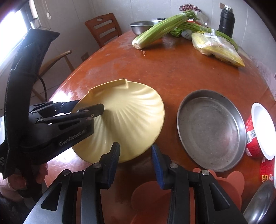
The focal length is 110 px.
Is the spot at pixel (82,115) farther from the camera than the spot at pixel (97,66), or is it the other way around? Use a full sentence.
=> Comparing how far the spot at pixel (82,115) and the spot at pixel (97,66) are from the camera, the farther is the spot at pixel (97,66).
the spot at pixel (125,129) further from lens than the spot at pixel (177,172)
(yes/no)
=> yes
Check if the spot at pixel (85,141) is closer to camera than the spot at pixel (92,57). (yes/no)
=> yes
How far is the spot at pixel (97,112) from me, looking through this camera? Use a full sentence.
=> The spot at pixel (97,112) lies at roughly 6.3 inches from the camera.
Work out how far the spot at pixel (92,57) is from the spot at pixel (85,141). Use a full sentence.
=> A string stretched from the spot at pixel (92,57) to the spot at pixel (85,141) would measure 12.8 inches.
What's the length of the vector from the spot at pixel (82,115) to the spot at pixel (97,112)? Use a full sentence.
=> The real-world distance between the spot at pixel (82,115) and the spot at pixel (97,112) is approximately 1.9 inches.
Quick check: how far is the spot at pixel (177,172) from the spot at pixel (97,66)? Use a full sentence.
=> The segment joining the spot at pixel (177,172) and the spot at pixel (97,66) has a length of 12.5 inches.
